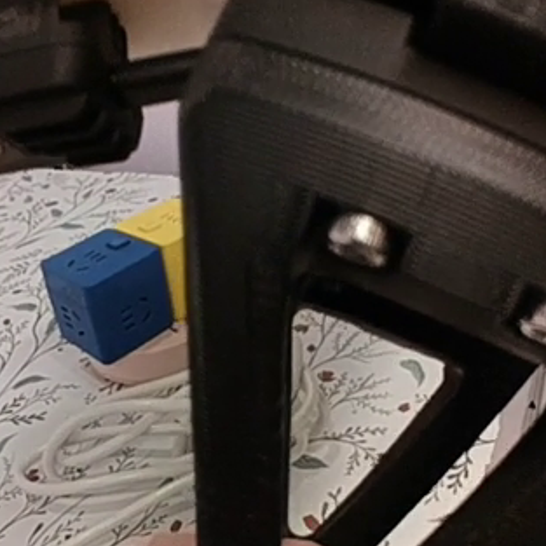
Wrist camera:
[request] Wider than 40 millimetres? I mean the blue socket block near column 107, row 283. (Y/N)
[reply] Y.
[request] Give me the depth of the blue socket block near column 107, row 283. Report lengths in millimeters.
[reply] The scene depth at the blue socket block near column 107, row 283 is 346 millimetres.
